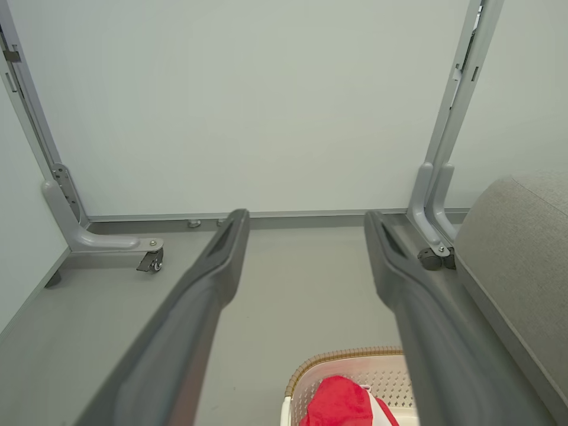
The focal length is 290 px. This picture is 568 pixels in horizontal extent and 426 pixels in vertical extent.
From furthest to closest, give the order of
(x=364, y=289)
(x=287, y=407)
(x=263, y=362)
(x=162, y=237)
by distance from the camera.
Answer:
(x=162, y=237)
(x=364, y=289)
(x=263, y=362)
(x=287, y=407)

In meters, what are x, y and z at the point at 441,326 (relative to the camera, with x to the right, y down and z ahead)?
(0.035, 0.025, 0.063)

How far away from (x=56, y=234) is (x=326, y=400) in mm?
658

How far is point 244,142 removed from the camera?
0.726 metres

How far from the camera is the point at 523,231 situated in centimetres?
48.5

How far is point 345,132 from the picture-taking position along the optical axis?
2.404ft

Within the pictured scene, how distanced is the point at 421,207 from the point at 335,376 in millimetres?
609

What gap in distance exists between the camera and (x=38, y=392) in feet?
1.703

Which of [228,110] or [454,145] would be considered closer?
[228,110]

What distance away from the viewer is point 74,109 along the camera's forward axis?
2.123 ft

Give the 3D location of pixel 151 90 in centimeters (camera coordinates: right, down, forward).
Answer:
(-29.3, -27.2, 63.8)

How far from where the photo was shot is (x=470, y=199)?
88.6cm

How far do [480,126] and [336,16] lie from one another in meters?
0.491

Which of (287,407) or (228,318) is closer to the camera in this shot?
(287,407)

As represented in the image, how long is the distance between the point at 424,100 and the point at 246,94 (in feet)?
1.457

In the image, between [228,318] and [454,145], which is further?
[454,145]

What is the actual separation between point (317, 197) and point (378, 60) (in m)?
0.385

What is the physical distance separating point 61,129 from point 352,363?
2.572 feet

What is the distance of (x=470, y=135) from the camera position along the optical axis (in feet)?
2.502

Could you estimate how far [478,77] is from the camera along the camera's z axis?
2.216 ft

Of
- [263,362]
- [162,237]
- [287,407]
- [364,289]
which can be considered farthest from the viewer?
[162,237]

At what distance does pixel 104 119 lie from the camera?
2.185 ft

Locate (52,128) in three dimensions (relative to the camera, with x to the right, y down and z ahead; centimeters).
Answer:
(-53.3, -19.4, 66.6)
